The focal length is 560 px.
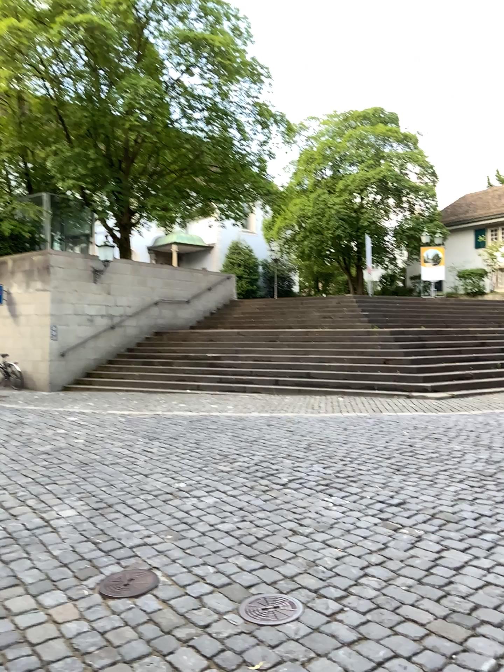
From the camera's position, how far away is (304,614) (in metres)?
2.56

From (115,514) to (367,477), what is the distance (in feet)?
6.83

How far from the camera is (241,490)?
4.48 m

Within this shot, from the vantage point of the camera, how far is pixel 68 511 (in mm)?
4012

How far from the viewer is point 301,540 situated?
3420 mm

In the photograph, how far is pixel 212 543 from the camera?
3.41 metres

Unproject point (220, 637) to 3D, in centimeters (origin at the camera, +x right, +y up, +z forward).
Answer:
(-14, -130, 239)

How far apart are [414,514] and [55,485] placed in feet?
9.40

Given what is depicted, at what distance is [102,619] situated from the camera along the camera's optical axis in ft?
8.43

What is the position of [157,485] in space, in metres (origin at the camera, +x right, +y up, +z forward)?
(-0.79, -1.25, 4.62)

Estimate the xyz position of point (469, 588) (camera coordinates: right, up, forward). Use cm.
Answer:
(107, -125, 275)

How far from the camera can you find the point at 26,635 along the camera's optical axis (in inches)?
96.9

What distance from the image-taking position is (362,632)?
2400 millimetres

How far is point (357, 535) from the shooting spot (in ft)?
11.4
